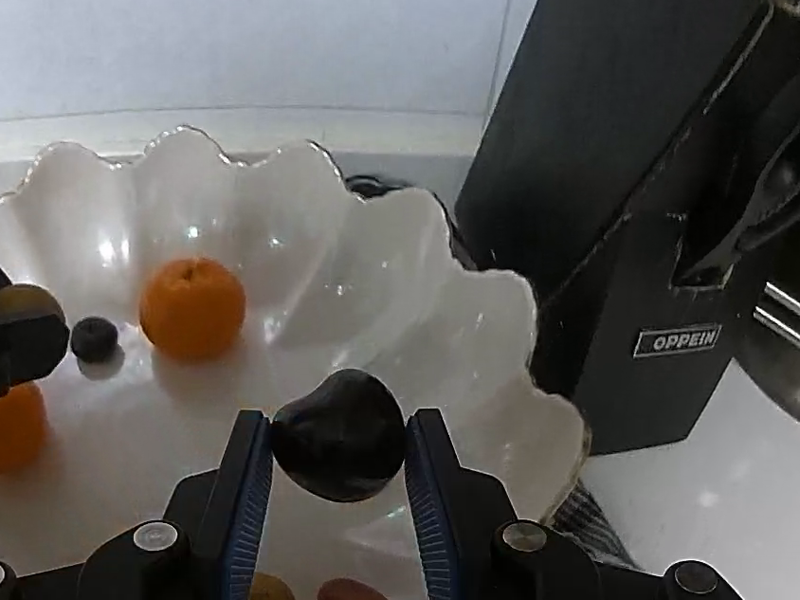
width of the dark fruit @ column 337, row 439 in scene - 0.03 meters
measured depth of the dark fruit @ column 337, row 439 - 0.11 meters
